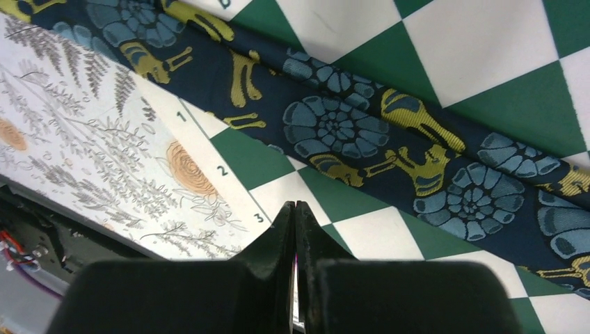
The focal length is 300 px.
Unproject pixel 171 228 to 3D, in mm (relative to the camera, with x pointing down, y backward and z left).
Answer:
(44, -229, 97)

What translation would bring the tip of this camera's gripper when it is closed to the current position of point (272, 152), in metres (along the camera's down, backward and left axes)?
(-0.028, -0.008, 0.012)

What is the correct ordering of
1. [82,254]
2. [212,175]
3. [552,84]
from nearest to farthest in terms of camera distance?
[552,84] < [212,175] < [82,254]

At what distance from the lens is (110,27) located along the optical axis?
0.133 m

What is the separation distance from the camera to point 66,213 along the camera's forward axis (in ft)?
0.908

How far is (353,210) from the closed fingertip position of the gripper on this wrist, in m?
0.032

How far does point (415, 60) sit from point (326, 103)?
3.7 centimetres

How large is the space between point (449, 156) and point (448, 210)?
2.4cm

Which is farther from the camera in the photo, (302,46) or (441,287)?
(302,46)

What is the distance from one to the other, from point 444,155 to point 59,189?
0.983 ft

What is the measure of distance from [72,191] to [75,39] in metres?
0.163

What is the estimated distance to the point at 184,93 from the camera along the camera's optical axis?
140mm

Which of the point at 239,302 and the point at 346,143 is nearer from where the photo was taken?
the point at 239,302

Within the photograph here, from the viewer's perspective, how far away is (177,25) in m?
0.130

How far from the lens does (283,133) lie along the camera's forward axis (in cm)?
13.3

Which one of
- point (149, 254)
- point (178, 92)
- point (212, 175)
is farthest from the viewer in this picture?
point (149, 254)

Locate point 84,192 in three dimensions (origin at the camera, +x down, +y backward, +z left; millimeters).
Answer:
(18, -245, 176)

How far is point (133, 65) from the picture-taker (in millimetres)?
139

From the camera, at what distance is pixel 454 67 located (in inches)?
4.28

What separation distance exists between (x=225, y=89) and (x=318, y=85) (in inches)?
1.61

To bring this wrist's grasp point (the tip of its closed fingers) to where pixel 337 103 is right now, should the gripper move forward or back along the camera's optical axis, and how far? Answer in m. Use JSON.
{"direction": "back", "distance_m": 0.025}

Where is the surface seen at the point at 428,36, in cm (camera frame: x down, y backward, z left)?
(-4.8, -10.6, -4.7)

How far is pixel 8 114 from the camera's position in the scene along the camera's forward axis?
224 mm

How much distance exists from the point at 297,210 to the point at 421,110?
6.4 cm

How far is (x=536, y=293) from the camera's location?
148 mm

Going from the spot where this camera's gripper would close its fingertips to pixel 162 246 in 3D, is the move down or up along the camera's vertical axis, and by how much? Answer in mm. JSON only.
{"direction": "down", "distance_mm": 45}

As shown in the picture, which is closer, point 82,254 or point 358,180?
point 358,180
